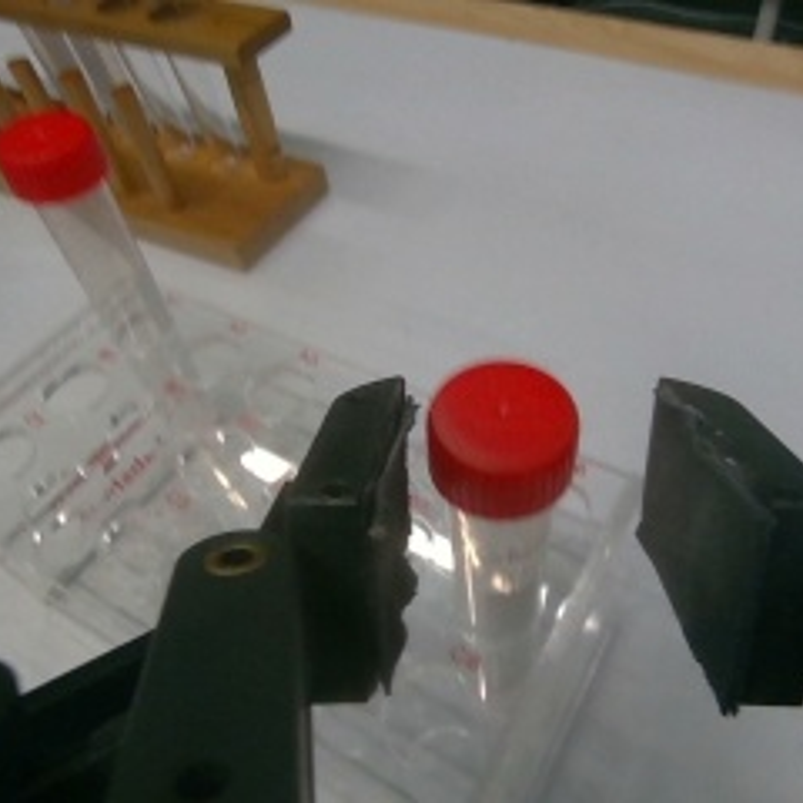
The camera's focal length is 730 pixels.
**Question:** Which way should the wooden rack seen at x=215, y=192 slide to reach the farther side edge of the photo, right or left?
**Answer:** right

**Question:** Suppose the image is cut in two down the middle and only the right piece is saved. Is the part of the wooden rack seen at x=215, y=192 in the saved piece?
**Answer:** no

